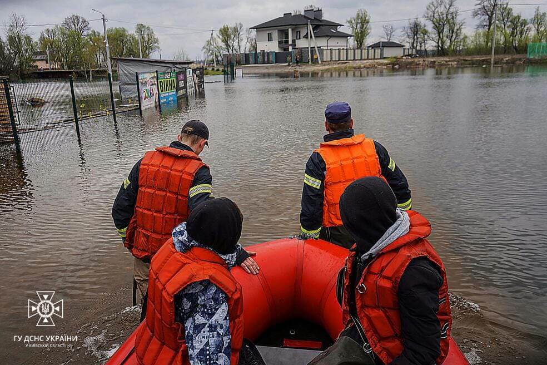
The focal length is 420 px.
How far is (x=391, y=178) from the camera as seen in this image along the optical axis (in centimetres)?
342

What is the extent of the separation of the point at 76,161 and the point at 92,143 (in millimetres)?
1861

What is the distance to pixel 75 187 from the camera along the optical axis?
7.51 meters

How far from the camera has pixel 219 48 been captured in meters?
77.2

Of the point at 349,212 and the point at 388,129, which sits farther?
the point at 388,129

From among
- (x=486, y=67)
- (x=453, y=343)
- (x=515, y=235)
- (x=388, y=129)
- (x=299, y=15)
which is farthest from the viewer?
(x=299, y=15)

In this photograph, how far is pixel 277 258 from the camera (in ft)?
10.3

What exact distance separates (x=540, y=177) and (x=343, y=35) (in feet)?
220

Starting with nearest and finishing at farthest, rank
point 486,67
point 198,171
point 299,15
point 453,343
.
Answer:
point 453,343
point 198,171
point 486,67
point 299,15

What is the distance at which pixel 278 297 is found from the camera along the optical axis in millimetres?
3074

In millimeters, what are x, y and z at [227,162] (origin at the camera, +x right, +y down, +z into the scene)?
(-989, -426, 9062)

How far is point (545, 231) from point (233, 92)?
23.9 m

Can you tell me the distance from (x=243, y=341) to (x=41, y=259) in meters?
3.67

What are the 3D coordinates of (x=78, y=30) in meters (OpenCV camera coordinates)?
(-24.96, -19.42, 53.69)

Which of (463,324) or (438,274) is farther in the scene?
(463,324)

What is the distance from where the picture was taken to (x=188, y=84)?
24.0 metres

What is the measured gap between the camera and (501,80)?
25.7 metres

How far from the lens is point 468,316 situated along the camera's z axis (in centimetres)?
378

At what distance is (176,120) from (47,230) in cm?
961

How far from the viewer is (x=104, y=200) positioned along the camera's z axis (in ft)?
22.4

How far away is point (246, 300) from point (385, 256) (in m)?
1.39

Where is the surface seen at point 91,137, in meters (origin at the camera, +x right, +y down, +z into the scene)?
(-5.19, -1.29, 11.97)

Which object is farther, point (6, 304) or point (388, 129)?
point (388, 129)
